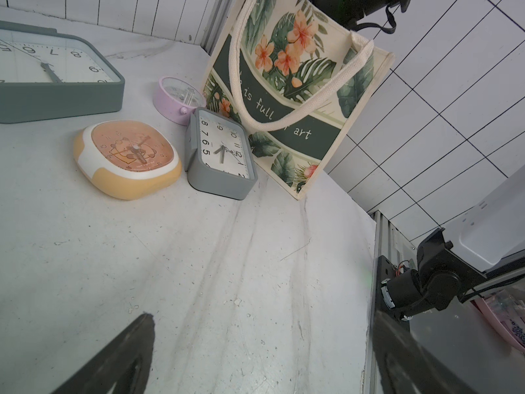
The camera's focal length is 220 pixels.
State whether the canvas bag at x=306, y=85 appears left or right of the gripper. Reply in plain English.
Right for the canvas bag at x=306, y=85.
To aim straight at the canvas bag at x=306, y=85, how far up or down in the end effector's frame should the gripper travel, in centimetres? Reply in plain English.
7.9 cm up relative to the gripper axis.
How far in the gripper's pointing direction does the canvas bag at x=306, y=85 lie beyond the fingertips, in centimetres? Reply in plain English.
About 29.6 cm.
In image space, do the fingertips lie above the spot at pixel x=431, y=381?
Yes.
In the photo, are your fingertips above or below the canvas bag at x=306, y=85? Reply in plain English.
The fingertips appear below the canvas bag at x=306, y=85 in the photo.
